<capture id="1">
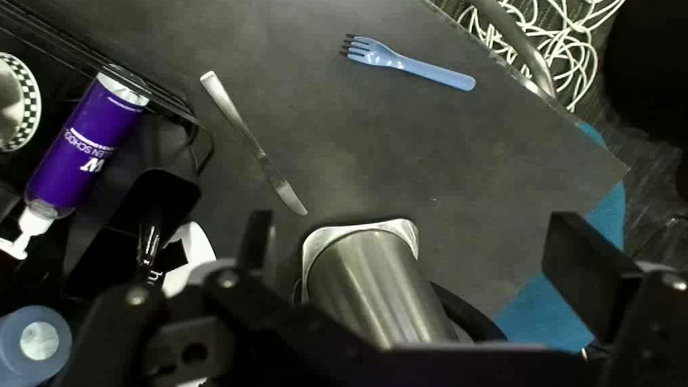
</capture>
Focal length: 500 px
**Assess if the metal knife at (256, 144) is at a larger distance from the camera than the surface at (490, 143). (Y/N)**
N.

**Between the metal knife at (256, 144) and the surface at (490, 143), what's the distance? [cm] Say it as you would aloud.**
Thirty centimetres.

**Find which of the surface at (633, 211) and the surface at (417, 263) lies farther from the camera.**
The surface at (633, 211).

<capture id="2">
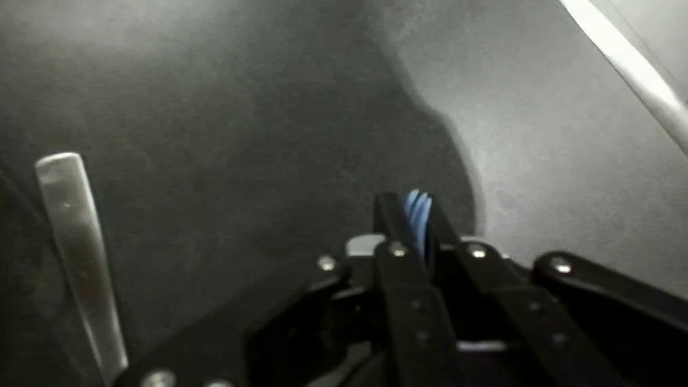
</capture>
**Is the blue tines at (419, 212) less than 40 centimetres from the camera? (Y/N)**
Y.

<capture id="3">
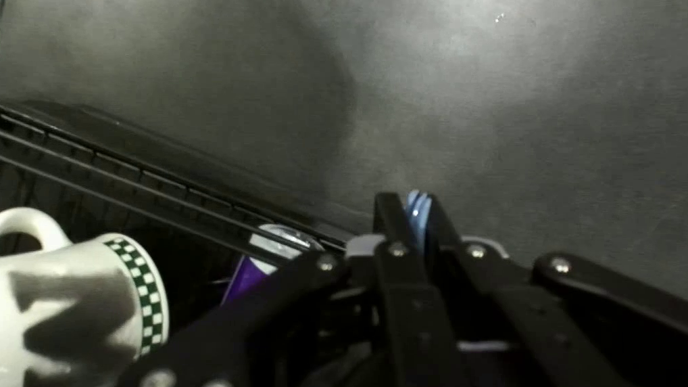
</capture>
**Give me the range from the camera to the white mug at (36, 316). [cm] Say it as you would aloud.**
Twenty centimetres.

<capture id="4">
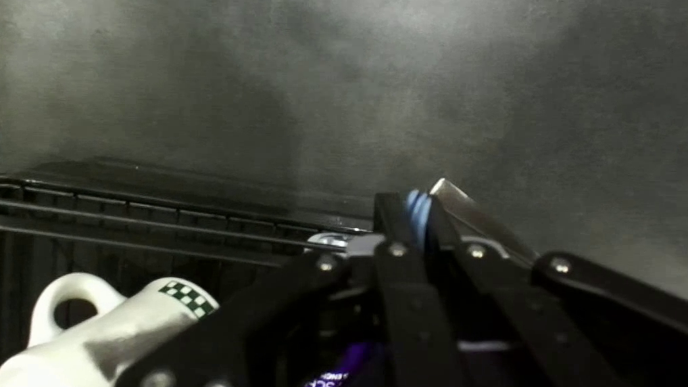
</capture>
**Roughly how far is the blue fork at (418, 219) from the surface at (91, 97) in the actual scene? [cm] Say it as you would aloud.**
Twenty-three centimetres.

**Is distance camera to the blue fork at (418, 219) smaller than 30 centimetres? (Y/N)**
Y.

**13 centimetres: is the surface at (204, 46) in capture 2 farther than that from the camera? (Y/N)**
Y.

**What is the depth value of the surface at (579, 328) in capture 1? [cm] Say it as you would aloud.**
One hundred forty-six centimetres.

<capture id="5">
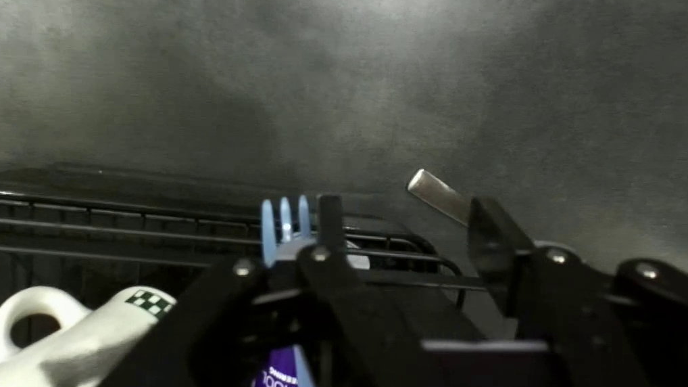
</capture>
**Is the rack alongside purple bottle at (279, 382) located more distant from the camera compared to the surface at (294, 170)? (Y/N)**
N.

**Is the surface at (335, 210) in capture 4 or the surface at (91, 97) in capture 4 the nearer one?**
The surface at (91, 97) in capture 4.

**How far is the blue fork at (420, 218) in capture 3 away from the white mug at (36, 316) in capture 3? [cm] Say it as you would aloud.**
Sixteen centimetres.

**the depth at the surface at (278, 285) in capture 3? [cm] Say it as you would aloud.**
Eleven centimetres.

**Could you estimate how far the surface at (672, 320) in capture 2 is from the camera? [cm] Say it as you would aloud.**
Ten centimetres.

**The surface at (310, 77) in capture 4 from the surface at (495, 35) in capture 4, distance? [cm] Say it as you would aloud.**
Twelve centimetres.

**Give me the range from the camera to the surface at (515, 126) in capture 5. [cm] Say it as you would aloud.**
Thirty-three centimetres.

